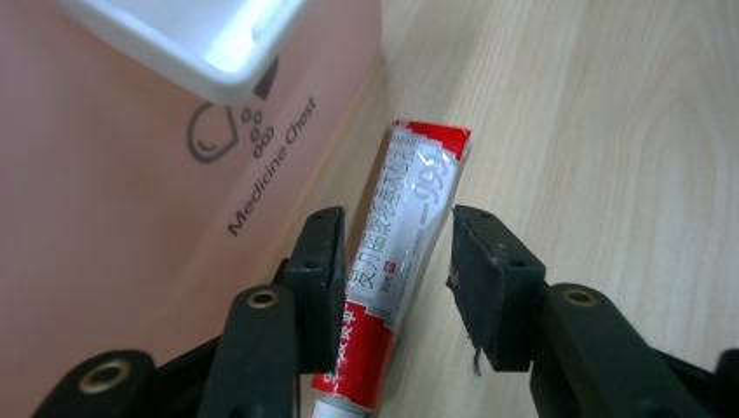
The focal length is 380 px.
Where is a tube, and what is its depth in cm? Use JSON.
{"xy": [427, 150], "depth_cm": 14.6}
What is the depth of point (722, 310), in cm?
12.5
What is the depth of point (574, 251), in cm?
13.9
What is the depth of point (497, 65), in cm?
18.1
